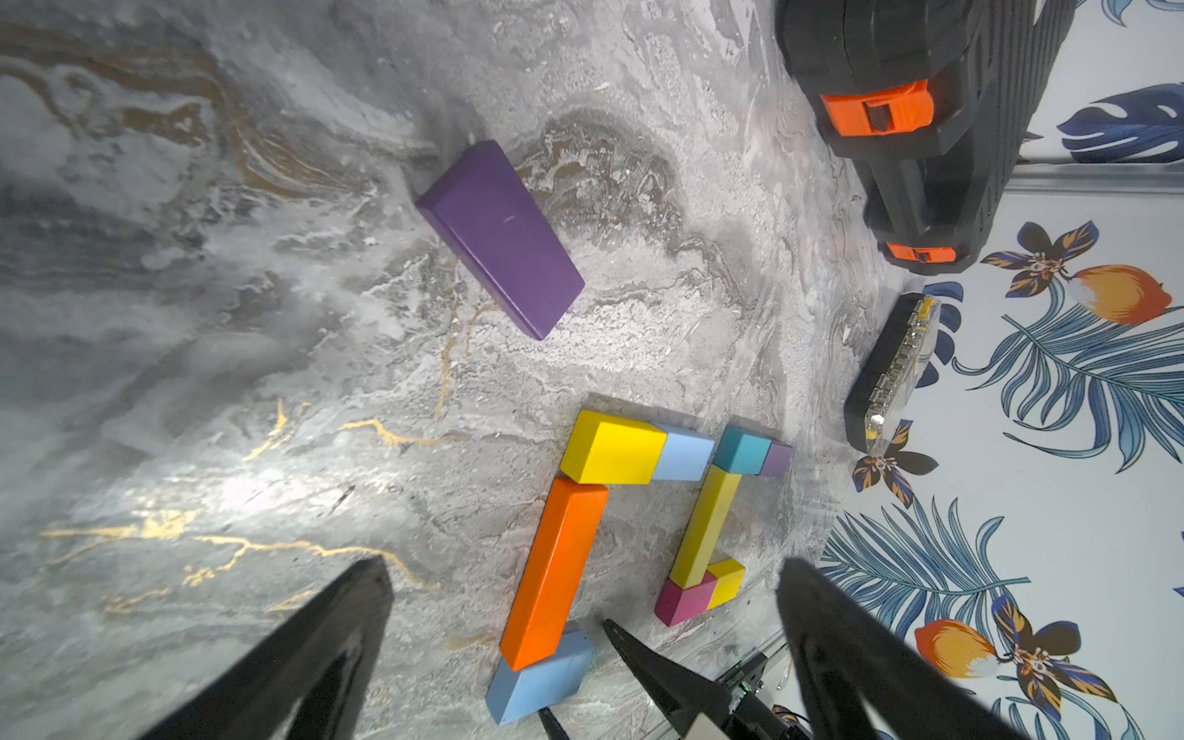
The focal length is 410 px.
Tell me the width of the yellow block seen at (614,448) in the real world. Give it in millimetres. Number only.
32
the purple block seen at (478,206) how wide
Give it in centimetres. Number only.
3.0
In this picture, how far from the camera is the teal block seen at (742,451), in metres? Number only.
0.311
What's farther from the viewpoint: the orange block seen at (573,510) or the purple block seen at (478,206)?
orange block
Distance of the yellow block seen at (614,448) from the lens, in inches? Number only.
8.0
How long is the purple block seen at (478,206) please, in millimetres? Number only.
60
